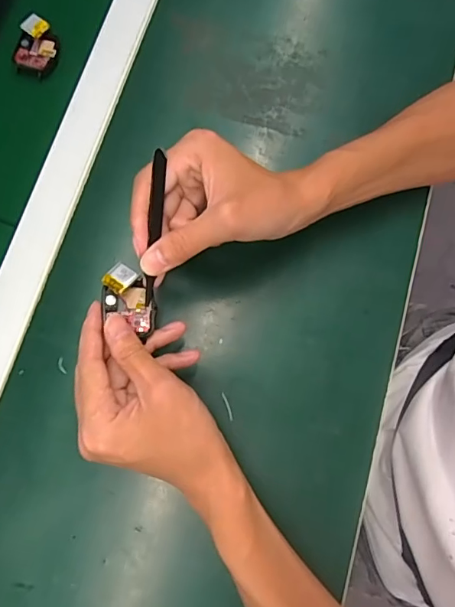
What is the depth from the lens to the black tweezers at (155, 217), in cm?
31.9
